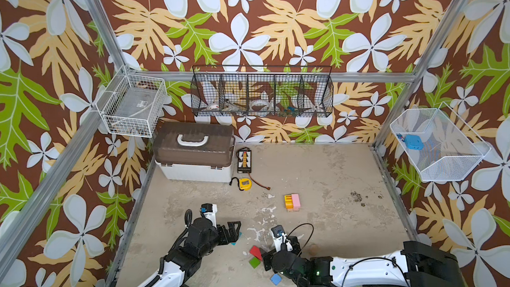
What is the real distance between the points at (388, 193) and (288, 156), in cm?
49.2
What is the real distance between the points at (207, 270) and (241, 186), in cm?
36.9
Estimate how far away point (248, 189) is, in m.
1.055
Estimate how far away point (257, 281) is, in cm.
81.1
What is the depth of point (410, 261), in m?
0.474
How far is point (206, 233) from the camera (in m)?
0.656
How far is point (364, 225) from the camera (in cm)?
94.5
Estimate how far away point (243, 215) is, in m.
0.971
